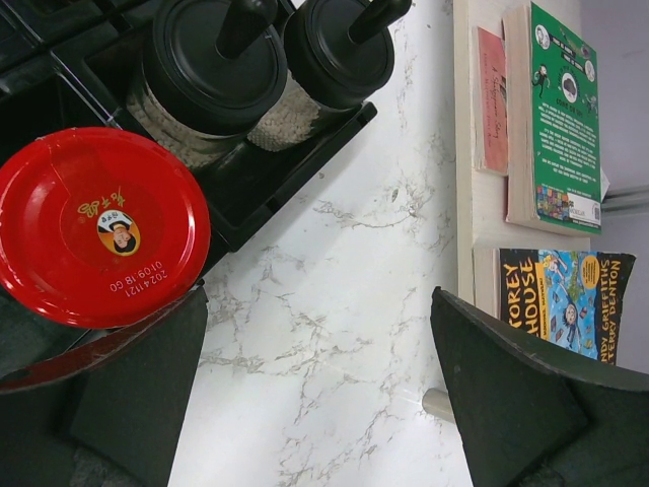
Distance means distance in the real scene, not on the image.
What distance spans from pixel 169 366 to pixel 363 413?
0.264m

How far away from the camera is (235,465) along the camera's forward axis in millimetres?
281

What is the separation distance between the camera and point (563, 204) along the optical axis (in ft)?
1.160

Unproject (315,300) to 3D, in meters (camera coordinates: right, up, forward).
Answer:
(-0.005, -0.046, 0.323)

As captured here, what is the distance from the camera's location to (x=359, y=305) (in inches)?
13.59

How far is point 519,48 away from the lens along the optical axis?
35.1 cm

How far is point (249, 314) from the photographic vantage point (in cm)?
29.4

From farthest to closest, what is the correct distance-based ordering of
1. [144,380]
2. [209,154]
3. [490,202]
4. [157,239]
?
[490,202]
[209,154]
[157,239]
[144,380]

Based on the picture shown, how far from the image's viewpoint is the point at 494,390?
94 millimetres

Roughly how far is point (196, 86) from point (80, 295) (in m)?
0.096

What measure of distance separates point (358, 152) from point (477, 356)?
275mm

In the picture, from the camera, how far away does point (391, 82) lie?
1.254 ft

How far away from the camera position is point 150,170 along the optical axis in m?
0.134

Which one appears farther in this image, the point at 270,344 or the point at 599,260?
the point at 599,260

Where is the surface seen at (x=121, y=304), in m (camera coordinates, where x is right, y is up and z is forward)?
(-0.065, -0.020, 0.128)

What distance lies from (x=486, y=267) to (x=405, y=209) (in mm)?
98

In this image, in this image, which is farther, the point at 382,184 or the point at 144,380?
the point at 382,184

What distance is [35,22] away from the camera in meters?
0.165

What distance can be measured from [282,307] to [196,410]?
0.093 m

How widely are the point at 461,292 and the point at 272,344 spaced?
16.4 cm

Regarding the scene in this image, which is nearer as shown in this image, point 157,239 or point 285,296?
point 157,239

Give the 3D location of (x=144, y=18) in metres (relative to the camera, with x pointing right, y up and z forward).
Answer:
(-0.086, 0.109, 0.190)

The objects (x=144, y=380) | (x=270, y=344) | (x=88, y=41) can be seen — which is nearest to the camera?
(x=144, y=380)
